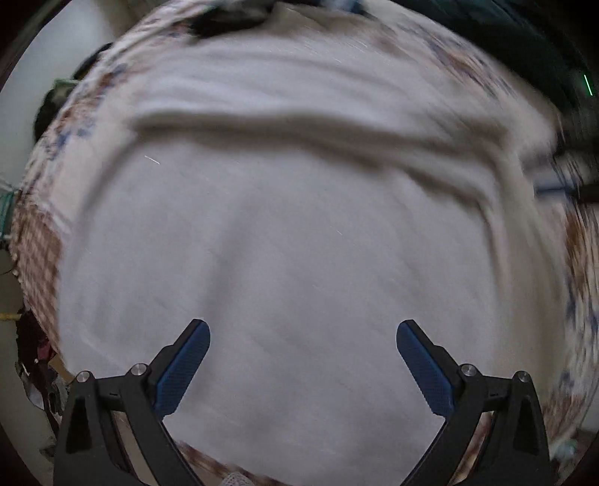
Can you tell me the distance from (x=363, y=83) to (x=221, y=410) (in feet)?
1.032

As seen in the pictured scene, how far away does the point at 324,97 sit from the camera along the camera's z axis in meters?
0.173

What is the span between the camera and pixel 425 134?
16.7 centimetres

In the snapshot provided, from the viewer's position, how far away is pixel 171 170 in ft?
0.593

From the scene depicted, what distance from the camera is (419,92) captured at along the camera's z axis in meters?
0.173

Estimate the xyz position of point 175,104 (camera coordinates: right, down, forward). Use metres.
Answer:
(-0.137, -0.163, 0.182)

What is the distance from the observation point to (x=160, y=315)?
0.154m

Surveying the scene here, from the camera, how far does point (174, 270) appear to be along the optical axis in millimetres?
163

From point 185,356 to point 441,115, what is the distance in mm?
276

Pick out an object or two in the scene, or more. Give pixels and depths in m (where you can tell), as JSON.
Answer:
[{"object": "dark teal garment", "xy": [524, 33]}, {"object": "white fuzzy garment", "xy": [299, 224], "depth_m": 0.168}]

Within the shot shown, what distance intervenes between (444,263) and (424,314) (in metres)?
0.044

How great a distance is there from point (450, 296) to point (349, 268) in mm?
88

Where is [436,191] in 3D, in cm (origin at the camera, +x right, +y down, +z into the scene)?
(11.6, -5.4, 16.8)

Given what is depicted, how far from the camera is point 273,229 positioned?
168 millimetres

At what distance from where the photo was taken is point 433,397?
64mm

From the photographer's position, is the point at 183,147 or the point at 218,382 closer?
the point at 218,382
